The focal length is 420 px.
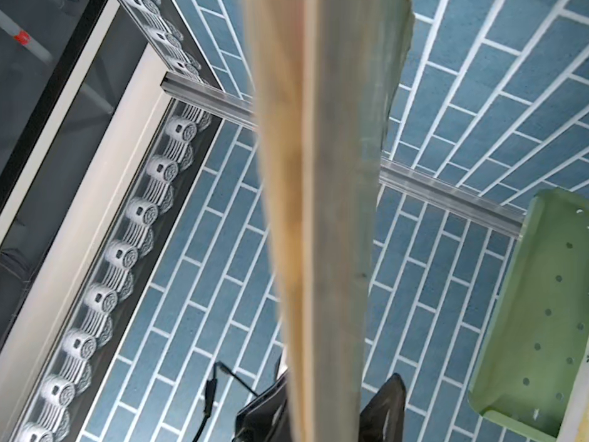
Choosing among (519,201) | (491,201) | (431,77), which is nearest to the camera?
(431,77)

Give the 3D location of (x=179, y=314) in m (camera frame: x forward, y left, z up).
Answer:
(0.761, 0.197, -0.156)

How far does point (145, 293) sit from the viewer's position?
0.78m

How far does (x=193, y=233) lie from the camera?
78.7 cm

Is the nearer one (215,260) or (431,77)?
(431,77)

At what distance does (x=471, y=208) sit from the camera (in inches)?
28.40

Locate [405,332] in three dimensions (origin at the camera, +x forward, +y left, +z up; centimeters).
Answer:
(71.3, -19.5, -18.1)

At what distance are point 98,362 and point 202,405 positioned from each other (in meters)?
0.20

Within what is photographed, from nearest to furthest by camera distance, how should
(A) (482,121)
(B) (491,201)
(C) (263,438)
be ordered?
(C) (263,438) < (A) (482,121) < (B) (491,201)

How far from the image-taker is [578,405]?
31.9 cm

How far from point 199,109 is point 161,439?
1.822ft

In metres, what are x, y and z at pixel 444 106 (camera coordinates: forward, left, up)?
(0.506, -0.186, 0.131)

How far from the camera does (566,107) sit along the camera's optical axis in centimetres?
40.4

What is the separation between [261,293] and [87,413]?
34.9cm

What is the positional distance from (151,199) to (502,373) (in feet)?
2.15

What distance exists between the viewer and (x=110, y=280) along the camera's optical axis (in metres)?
0.78

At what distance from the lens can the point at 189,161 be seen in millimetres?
814

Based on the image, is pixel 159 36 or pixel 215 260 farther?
pixel 215 260

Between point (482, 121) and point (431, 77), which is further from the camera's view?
point (482, 121)

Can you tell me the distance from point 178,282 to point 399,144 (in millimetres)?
445

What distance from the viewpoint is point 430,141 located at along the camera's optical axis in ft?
1.99

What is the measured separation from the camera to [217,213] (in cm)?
78.9

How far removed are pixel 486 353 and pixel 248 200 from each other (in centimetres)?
52.1
